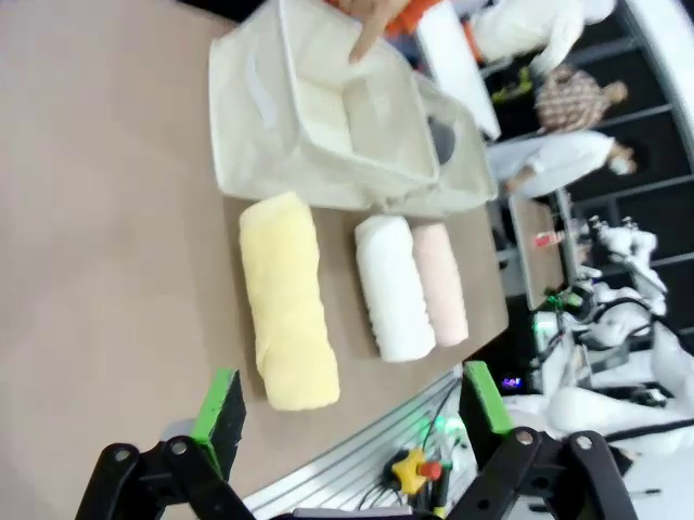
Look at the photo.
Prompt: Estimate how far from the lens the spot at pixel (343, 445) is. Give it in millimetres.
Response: about 688 mm

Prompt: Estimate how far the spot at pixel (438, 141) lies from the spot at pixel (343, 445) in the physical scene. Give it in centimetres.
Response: about 61.5 cm

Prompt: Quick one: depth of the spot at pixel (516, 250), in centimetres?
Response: about 192.3 cm

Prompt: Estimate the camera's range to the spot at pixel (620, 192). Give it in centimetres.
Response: about 337.6 cm

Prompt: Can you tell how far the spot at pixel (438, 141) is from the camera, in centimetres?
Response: about 73.3 cm

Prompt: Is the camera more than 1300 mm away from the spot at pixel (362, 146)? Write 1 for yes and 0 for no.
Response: 0

